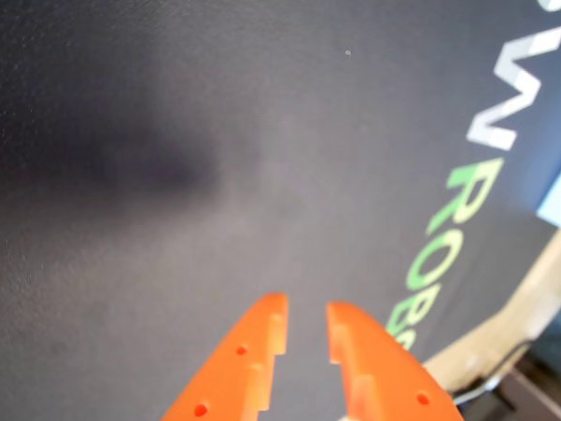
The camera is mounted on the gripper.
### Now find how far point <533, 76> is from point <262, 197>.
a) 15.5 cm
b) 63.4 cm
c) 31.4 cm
c

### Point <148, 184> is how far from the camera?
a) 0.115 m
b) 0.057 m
a

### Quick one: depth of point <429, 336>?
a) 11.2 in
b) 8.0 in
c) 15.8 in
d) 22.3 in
c

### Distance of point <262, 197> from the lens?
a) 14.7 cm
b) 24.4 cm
a

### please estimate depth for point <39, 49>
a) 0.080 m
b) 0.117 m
a

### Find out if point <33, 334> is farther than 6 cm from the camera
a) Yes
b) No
a

